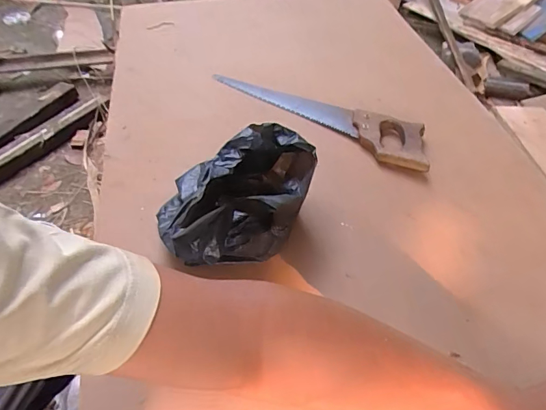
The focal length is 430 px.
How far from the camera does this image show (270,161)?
580mm

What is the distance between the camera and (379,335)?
307mm

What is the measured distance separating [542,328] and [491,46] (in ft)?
4.25

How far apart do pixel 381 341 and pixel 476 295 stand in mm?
254

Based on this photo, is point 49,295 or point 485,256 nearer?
point 49,295

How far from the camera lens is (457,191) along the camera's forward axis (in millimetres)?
618

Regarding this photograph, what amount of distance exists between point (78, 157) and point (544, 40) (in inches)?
58.98

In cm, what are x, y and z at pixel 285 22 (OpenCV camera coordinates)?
(2.6, -36.8, 85.9)

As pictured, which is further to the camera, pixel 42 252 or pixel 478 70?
pixel 478 70

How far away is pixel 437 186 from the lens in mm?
624

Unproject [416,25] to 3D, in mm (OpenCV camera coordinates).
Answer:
(585, -728, 1732)

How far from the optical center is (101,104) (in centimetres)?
119.6

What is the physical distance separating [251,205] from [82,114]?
935mm

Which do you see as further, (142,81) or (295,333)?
(142,81)

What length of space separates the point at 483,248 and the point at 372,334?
31.4 centimetres

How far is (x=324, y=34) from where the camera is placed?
943 mm

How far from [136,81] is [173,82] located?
0.244 feet

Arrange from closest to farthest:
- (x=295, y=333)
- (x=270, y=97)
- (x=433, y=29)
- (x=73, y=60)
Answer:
1. (x=295, y=333)
2. (x=270, y=97)
3. (x=73, y=60)
4. (x=433, y=29)

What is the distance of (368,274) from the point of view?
53.1 cm

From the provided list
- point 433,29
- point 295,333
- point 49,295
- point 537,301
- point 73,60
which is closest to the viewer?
point 49,295

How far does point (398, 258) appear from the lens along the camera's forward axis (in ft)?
1.80

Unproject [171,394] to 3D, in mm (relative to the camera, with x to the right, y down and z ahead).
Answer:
(-95, 178, 400)

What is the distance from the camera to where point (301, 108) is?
750 millimetres
